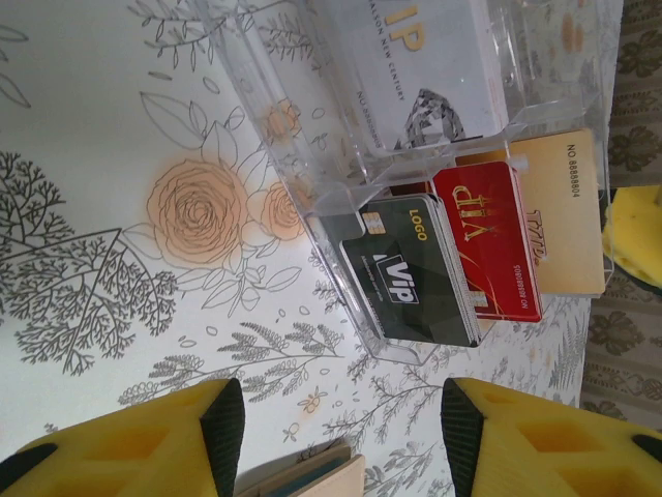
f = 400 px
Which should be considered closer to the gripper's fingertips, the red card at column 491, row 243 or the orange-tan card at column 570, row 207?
the red card
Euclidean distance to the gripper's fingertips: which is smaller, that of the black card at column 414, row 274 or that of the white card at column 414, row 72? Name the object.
the black card
